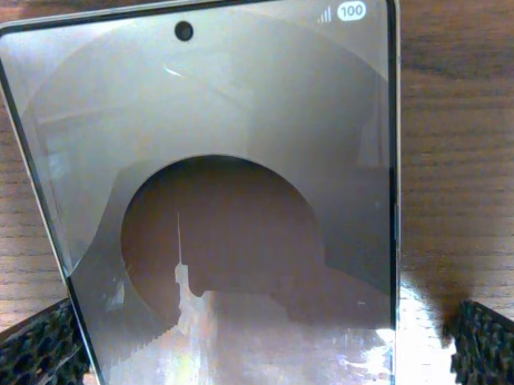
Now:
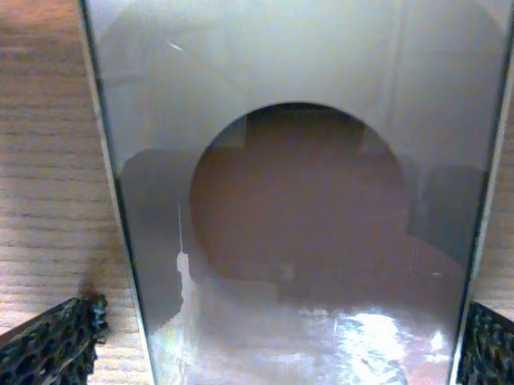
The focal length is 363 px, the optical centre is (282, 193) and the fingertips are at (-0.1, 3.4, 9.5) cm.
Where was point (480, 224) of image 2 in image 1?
[395, 254]
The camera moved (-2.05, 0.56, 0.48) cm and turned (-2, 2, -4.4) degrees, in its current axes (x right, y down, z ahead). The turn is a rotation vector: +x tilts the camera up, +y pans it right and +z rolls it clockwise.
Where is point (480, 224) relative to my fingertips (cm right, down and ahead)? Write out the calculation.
Same point in image 1: (395, 254)
Lens distortion: small
With the camera's turn undone = (395, 254) rotated by (2, -2, 4.4) degrees = (376, 248)
Disparity in x = 376 − 480 = -104 px
Pixels from centre = 376 − 282 = 94 px
Depth = (focal length × move right − pixels from centre × move ahead) ÷ disparity = (363 × (-2.05) − 94 × 0.48) ÷ (-104) = (-744.15 − 45.12) ÷ (-104) = -789.27 ÷ (-104) = 7.6 cm
Right of the camera = (x − centre x) × depth ÷ focal length = (480 − 282) × 7.6 ÷ 363 = 4.1 cm
Down from the camera = (y − centre y) × depth ÷ focal length = (224 − 193) × 7.6 ÷ 363 = 0.6 cm
From the fingertips = (right, down, depth) − fingertips = (4.1, 0.6, 7.6) − (-0.1, 3.4, 9.5) = (4.2, -2.8, -1.9) cm
Between the fingers? no
